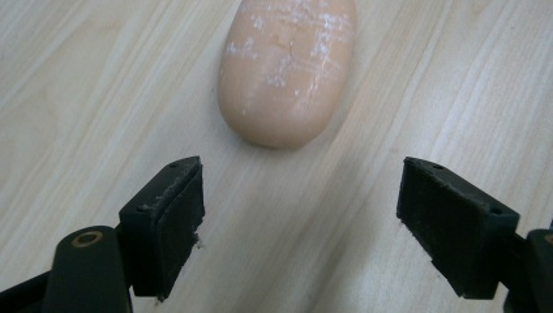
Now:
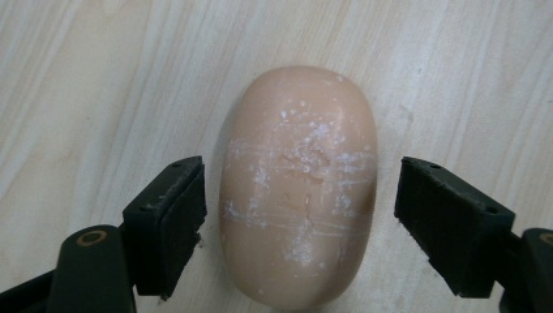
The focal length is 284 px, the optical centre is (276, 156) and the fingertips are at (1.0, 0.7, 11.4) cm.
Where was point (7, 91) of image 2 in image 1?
out of view
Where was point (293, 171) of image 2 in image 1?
[284, 20]
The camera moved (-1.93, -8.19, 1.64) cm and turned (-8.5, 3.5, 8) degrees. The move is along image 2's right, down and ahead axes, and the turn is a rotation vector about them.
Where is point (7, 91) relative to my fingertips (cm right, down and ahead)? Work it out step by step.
In image 1: out of view, so can't triangulate
Depth ≈ 12.5 cm
Right of the camera ≈ -12.0 cm
Down from the camera ≈ -2.9 cm
From the fingertips = (right, down, depth) - fingertips = (-12.0, -2.9, 12.5) - (1.0, 0.7, 11.4) = (-13.0, -3.6, 1.1) cm
Between the fingers? no
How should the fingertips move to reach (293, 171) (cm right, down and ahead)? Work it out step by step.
In image 1: (284, 20)
Lens distortion: small
With the camera's turn undone = (284, 20) rotated by (8.5, -3.5, -8) degrees = (243, -35)
Disparity in y = -35 - 171 = -206 px
Pixels from centre = -35 - 156 = -191 px
Depth = (focal length * move down - pixels from centre * move ahead) / disparity = (284 * (-8.19) - (-191) * 1.64) / (-206) = (-2325.96 - (-313.24)) / (-206) = -2012.72 / (-206) = 9.8 cm
Right of the camera = (x - centre x) * depth / focal length = (293 - 276) * 9.8 / 284 = 0.6 cm
Down from the camera = (y - centre y) * depth / focal length = (171 - 156) * 9.8 / 284 = 0.5 cm
From the fingertips = (right, down, depth) - fingertips = (0.6, 0.5, 9.8) - (1.0, 0.7, 11.4) = (-0.4, -0.2, -1.6) cm
Between the fingers? yes
